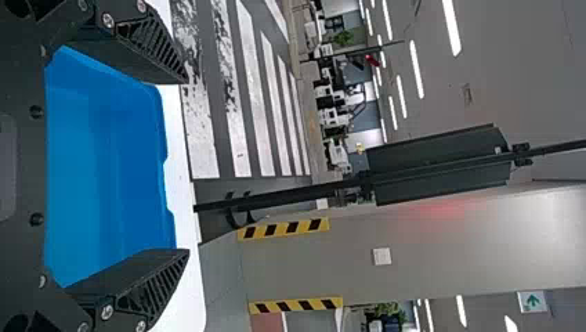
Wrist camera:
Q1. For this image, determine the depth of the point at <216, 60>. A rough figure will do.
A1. 2.8 m

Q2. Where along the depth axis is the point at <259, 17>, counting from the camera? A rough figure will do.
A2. 4.6 m

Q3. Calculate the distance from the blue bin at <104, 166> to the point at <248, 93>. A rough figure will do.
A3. 3.2 m

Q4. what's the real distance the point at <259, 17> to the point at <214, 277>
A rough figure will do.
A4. 3.9 m

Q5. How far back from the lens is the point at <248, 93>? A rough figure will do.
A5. 3.5 m

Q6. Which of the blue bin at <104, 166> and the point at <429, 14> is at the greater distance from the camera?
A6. the point at <429, 14>

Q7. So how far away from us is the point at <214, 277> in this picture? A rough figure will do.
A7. 2.1 m

